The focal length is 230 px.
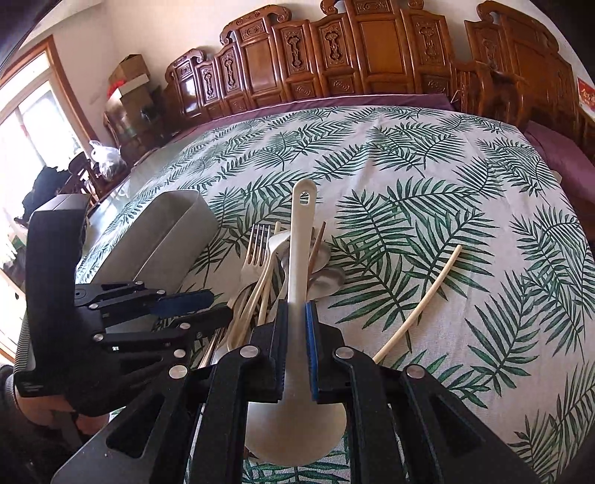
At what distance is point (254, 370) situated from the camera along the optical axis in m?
0.07

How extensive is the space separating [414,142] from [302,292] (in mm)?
330

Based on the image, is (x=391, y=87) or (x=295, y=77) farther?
(x=295, y=77)

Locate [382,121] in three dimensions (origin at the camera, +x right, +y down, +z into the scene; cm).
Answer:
(17.2, -26.0, 38.3)

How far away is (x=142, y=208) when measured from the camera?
44.0 cm

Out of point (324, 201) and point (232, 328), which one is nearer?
point (232, 328)

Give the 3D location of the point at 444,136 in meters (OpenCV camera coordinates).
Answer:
(0.260, -0.201, 0.302)

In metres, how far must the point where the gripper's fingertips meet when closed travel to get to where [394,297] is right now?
0.09

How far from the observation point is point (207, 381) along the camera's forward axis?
0.227 ft

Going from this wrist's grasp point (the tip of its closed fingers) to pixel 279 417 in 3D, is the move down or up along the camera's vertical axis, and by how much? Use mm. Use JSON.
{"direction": "down", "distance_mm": 38}

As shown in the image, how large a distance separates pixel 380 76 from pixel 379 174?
970 mm

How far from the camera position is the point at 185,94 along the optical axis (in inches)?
53.22

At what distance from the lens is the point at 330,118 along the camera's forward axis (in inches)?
17.86

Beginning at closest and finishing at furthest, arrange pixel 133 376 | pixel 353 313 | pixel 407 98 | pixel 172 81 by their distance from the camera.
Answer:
pixel 133 376, pixel 353 313, pixel 407 98, pixel 172 81

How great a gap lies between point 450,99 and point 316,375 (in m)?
1.15

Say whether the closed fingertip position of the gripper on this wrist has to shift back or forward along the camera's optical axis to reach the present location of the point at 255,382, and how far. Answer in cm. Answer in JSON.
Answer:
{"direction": "back", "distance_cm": 6.1}

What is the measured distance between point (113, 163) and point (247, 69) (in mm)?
1325

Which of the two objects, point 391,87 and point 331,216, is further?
point 391,87

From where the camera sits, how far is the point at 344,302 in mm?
179

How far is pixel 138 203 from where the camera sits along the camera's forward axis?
0.47 meters

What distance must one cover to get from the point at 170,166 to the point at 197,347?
1.945 feet

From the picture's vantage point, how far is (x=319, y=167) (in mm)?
319

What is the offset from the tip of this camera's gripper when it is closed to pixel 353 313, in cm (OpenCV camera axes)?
(4.4, 1.2, 4.2)

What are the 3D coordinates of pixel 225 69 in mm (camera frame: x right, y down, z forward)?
(-473, -1207, 1111)

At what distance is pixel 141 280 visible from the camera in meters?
0.20

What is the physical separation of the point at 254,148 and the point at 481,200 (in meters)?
0.42

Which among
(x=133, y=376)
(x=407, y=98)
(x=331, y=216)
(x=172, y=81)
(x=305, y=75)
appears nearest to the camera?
(x=133, y=376)
